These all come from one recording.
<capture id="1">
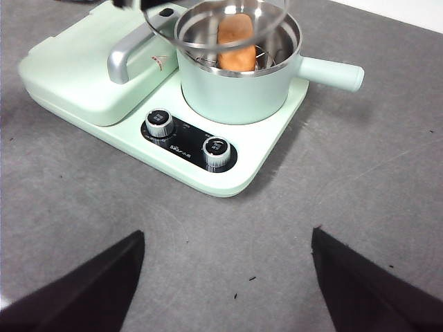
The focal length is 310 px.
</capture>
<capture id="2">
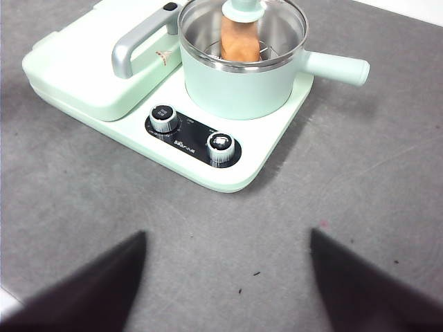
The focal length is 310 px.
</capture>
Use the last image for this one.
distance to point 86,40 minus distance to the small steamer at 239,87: 7.5 cm
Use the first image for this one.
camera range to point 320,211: 40.4 cm
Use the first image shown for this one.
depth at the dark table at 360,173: 43.7 cm
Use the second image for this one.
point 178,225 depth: 38.5 cm
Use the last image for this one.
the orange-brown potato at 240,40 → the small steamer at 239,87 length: 6.2 cm
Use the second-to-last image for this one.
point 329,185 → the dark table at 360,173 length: 4.9 cm
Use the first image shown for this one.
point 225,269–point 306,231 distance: 11.0 cm
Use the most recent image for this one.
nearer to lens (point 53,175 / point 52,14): Point 53,175
